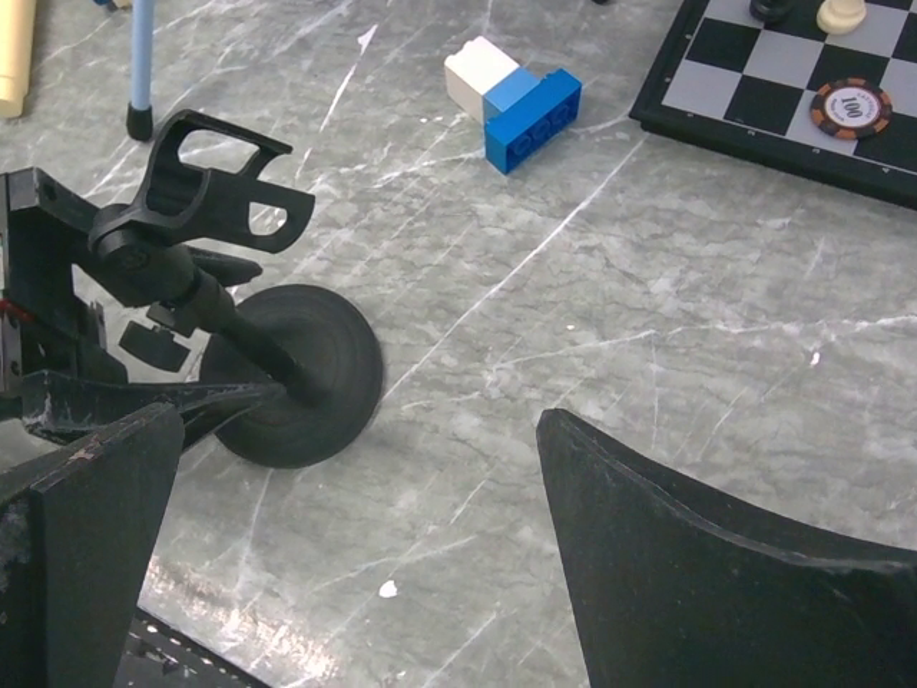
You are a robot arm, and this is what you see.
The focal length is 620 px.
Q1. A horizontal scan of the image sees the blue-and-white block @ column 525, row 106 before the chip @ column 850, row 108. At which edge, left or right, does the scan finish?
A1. right

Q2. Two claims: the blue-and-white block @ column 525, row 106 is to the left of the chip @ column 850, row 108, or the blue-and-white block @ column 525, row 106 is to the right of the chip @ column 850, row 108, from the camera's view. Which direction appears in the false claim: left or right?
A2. right

